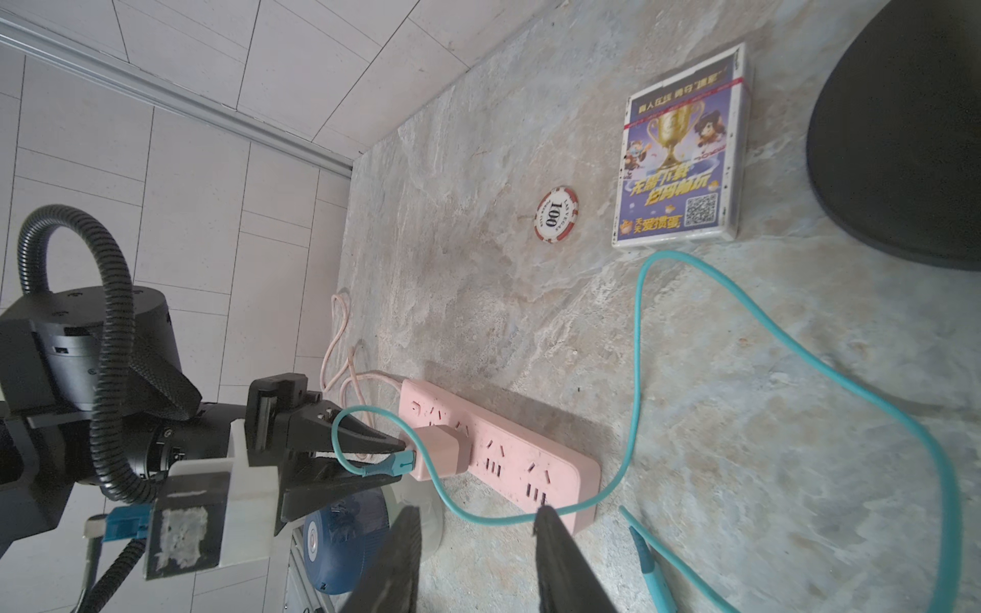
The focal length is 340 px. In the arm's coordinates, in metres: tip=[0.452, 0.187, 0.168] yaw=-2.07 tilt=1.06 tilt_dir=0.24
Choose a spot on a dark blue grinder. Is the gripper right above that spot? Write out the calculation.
Dark blue grinder: pixel (340, 536)
Spot straight below the gripper: (688, 469)
Error right in the image: about -0.231 m
Error up in the image: about -0.065 m
Image right, in the arm's axes = (cos(yaw), sin(yaw)) = (cos(-2.07), sin(-2.07)) = (-0.479, -0.878)
Image up, in the arm's axes = (-sin(yaw), cos(yaw)) = (0.878, -0.479)
Move = error right * image right + error up * image up = -0.231 * (-0.479, -0.878) + (-0.065) * (0.878, -0.479) = (0.054, 0.234) m
Target = tip + move = (0.452, 0.187) + (0.054, 0.234) = (0.506, 0.421) m
Distance to move = sqrt(0.054^2 + 0.234^2) = 0.240 m
Lined up (within 0.02 m)? 0.240 >= 0.02, so no
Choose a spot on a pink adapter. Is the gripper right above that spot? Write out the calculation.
Pink adapter: pixel (440, 451)
Spot straight below the gripper: (688, 469)
Error right in the image: about -0.152 m
Error up in the image: about 0.001 m
Image right, in the arm's axes = (cos(yaw), sin(yaw)) = (cos(-2.07), sin(-2.07)) = (-0.479, -0.878)
Image up, in the arm's axes = (-sin(yaw), cos(yaw)) = (0.878, -0.479)
Move = error right * image right + error up * image up = -0.152 * (-0.479, -0.878) + 0.001 * (0.878, -0.479) = (0.074, 0.133) m
Target = tip + move = (0.452, 0.187) + (0.074, 0.133) = (0.526, 0.320) m
Distance to move = sqrt(0.074^2 + 0.133^2) = 0.152 m
Lined up (within 0.02 m)? 0.152 >= 0.02, so no
